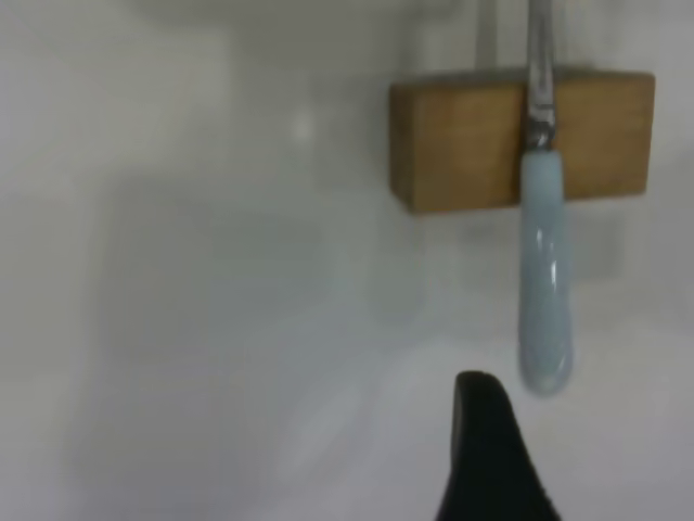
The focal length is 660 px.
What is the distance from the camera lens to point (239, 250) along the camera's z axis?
207mm

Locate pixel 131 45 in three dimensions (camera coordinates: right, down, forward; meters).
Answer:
(-0.062, -0.063, 0.187)

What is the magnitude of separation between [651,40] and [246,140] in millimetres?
128

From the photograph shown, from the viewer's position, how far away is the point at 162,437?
221 millimetres

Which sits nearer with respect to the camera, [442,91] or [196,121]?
[442,91]

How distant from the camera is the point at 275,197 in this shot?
0.204 meters

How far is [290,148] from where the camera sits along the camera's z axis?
0.201 m

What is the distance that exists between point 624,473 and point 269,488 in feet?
0.432

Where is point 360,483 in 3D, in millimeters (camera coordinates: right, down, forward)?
(2, 76, 237)

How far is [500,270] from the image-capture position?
221mm

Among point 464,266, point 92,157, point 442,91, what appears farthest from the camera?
point 464,266

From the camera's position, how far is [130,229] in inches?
7.92

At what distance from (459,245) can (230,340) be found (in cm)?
8.0

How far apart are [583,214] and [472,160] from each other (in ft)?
0.207

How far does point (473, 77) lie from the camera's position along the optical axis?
20.2 centimetres

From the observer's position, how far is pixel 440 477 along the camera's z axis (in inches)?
9.50

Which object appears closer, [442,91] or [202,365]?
[442,91]

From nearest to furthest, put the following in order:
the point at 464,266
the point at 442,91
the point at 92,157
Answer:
the point at 442,91
the point at 92,157
the point at 464,266

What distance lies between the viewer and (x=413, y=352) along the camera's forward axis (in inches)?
8.87

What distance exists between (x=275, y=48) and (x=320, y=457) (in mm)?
136

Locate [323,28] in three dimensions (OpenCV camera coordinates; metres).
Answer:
(-0.009, -0.069, 0.193)

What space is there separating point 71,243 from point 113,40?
6.0 centimetres

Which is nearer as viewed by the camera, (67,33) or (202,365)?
(67,33)
